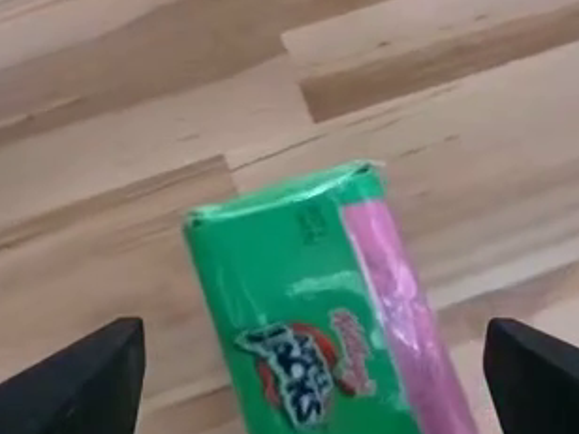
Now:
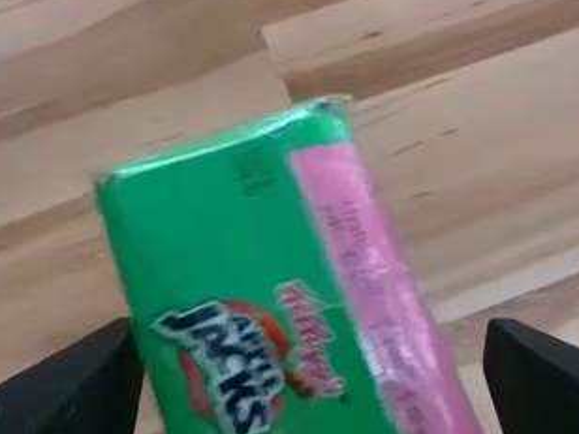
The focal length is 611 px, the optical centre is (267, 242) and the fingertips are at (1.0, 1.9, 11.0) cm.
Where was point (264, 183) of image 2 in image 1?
[320, 233]
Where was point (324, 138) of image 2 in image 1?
[364, 196]
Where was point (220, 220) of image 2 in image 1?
[286, 261]
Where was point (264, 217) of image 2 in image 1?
[320, 260]
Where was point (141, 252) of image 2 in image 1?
[226, 284]
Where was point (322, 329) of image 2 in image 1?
[362, 344]
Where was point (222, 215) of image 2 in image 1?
[288, 257]
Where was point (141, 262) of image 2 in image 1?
[226, 291]
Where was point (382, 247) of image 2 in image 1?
[408, 283]
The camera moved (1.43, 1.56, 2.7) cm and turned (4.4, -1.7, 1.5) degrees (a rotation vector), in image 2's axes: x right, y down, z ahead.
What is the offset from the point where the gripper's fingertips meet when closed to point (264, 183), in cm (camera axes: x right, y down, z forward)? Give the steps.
Same point in image 1: (320, 233)
Lens distortion: small
Without the rotation = (320, 233) rotated by (-4.4, 1.7, -1.5) degrees = (339, 278)
Disparity in y = 278 - 183 = 95 px
Pixels from centre = 278 - 242 = 36 px
Depth = (focal length * move down - pixels from centre * move ahead) / disparity = (611 * 1.56 - 36 * 2.7) / 95 = (953.16 - 97.2) / 95 = 855.96 / 95 = 9.0 cm
Right of the camera = (x - centre x) * depth / focal length = (264 - 267) * 9.0 / 611 = 0.0 cm
Down from the camera = (y - centre y) * depth / focal length = (183 - 242) * 9.0 / 611 = -0.9 cm
Offset = (right, down, depth) - fingertips = (0.0, -0.9, 9.0) - (1.0, 1.9, 11.0) = (-1.0, -2.8, -2.0) cm
Between the fingers? no
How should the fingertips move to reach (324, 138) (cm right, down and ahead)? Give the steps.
Same point in image 1: (364, 196)
Lens distortion: small
Without the rotation = (364, 196) rotated by (-4.4, 1.7, -1.5) degrees = (382, 240)
Disparity in y = 240 - 138 = 102 px
Pixels from centre = 240 - 242 = -2 px
Depth = (focal length * move down - pixels from centre * move ahead) / disparity = (611 * 1.56 - (-2) * 2.7) / 102 = (953.16 - (-5.4)) / 102 = 958.56 / 102 = 9.4 cm
Right of the camera = (x - centre x) * depth / focal length = (324 - 267) * 9.4 / 611 = 0.9 cm
Down from the camera = (y - centre y) * depth / focal length = (138 - 242) * 9.4 / 611 = -1.6 cm
Offset = (right, down, depth) - fingertips = (0.9, -1.6, 9.4) - (1.0, 1.9, 11.0) = (-0.1, -3.5, -1.6) cm
Between the fingers? no
